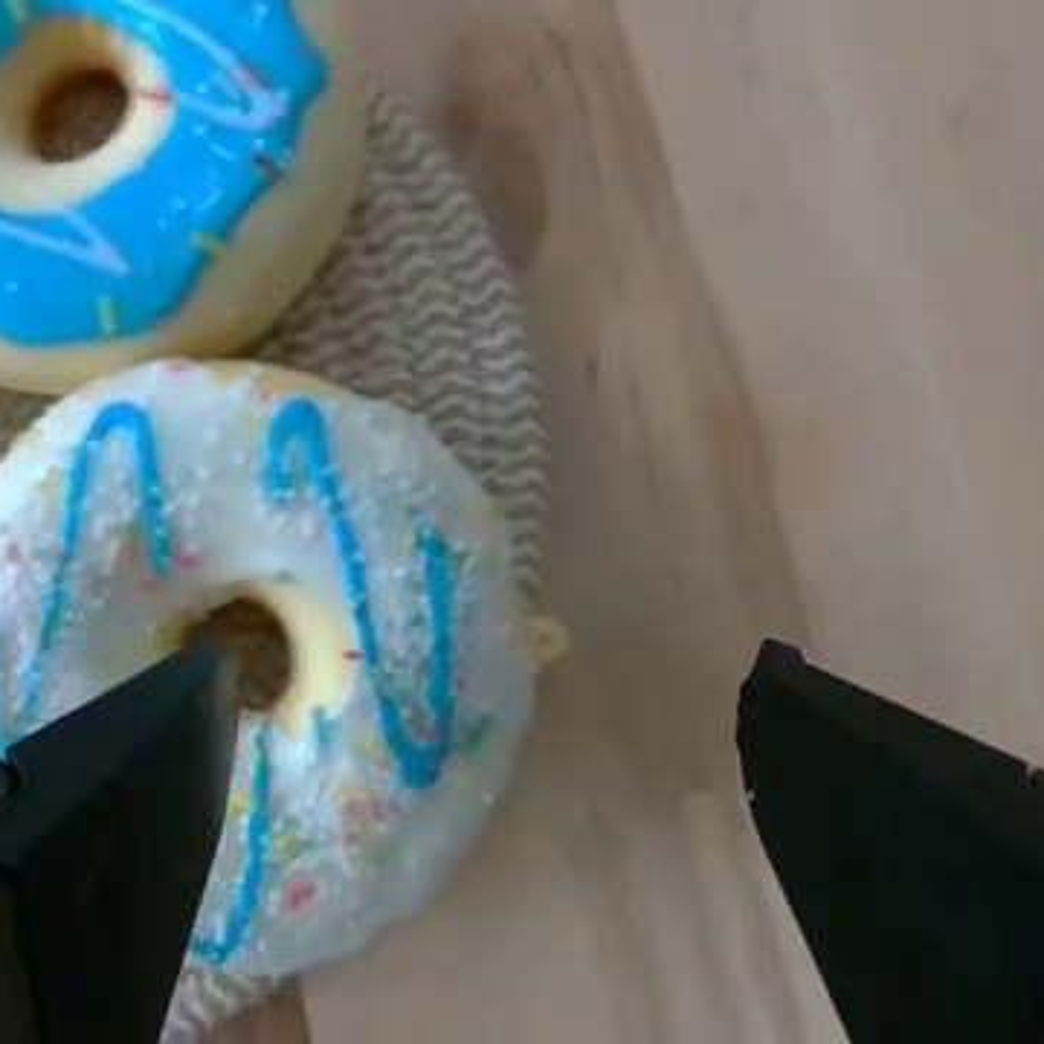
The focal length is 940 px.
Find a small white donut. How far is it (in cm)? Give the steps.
Pixel: (216, 482)
Endpoints: (1, 462), (480, 819)
Span in pixels = √((480 - 1)² + (819 - 462)²) = 597 px
True span ≈ 7.6 cm
Depth = focal length × true span / span in pixels = 940 × 7.6 / 597 = 12.0 cm
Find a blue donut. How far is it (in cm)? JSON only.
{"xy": [59, 276], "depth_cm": 12.2}
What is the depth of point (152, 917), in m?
0.080
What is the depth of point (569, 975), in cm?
15.3
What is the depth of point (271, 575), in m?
0.118
